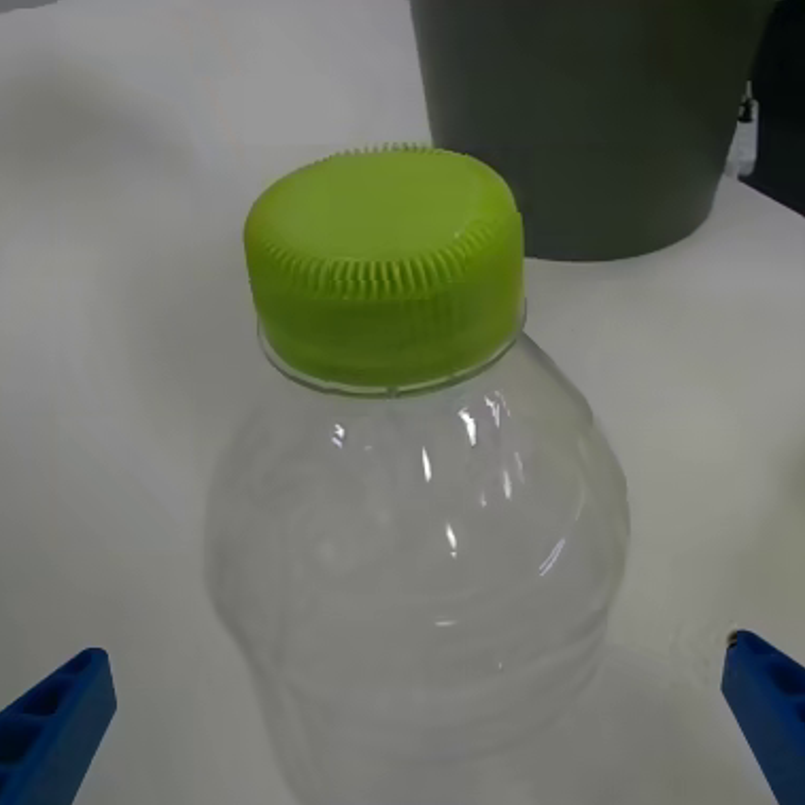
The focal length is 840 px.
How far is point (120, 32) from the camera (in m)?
0.74
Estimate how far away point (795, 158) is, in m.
2.03
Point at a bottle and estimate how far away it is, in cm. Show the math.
Position in the image: (419, 559)
Endpoints: (207, 528), (618, 583)
Size in the image = sqrt((618 - 207)**2 + (583 - 528)**2) = 415 px
True size ~ 15.7 cm
Depth = focal length * true size / size in the image = 840 * 15.7 / 415 = 31.8 cm
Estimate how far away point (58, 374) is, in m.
0.40
